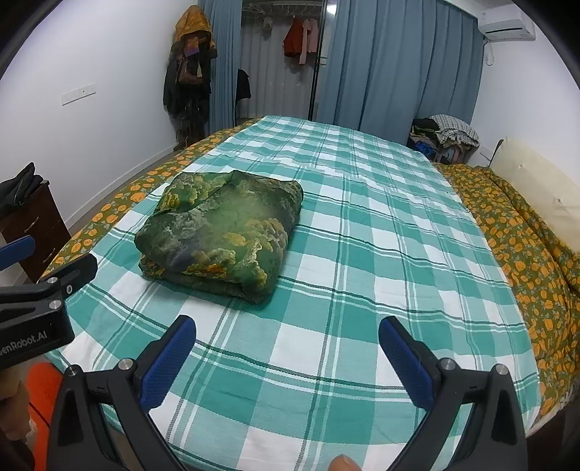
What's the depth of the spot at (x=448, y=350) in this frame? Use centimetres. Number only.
32.8

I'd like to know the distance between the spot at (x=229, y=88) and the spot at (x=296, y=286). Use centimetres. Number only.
244.9

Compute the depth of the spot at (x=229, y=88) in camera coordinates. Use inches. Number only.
75.5

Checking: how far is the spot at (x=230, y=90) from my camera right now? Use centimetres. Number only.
194.5

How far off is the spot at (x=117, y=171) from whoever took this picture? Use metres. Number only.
1.550

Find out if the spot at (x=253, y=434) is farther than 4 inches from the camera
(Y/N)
Y

